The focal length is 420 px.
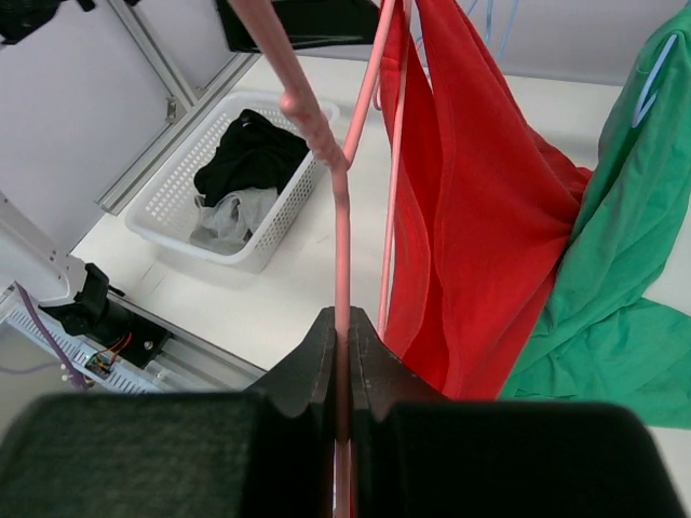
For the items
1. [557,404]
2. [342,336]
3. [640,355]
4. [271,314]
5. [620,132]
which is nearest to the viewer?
[557,404]

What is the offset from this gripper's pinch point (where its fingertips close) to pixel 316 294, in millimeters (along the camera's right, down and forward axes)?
(-45, 28, 508)

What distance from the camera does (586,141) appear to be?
27.49 inches

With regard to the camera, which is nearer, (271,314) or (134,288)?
(271,314)

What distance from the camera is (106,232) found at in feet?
2.78

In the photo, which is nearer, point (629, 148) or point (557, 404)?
point (557, 404)

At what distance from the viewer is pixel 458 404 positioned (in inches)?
1.32

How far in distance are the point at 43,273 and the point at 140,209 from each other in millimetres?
219

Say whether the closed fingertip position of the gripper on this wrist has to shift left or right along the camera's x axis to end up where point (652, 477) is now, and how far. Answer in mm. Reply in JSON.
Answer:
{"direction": "right", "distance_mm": 24}

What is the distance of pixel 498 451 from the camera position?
0.03 meters

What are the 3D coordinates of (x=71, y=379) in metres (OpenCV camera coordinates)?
(-0.437, 0.182, 0.663)

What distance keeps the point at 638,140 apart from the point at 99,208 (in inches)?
37.08

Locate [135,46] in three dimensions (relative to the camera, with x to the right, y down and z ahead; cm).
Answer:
(-43.5, -44.8, 85.8)

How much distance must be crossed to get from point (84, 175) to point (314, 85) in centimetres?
52.7

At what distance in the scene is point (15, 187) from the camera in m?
0.76

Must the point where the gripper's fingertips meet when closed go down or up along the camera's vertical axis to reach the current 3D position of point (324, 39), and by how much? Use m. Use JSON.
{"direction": "up", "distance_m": 0.140}

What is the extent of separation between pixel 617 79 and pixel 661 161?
55.6 centimetres

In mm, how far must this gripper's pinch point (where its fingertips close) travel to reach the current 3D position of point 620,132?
338

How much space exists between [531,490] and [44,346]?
87.8 centimetres

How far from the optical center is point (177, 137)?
0.94 metres

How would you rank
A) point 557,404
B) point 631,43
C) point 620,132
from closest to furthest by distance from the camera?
point 557,404, point 620,132, point 631,43

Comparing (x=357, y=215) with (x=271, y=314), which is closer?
(x=271, y=314)

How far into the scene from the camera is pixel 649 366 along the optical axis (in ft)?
1.61

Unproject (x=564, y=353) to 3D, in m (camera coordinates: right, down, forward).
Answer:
(0.263, 0.108, 0.506)

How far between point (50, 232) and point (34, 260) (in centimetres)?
40.5

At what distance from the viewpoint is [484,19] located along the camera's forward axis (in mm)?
787

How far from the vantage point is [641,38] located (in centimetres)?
69.9
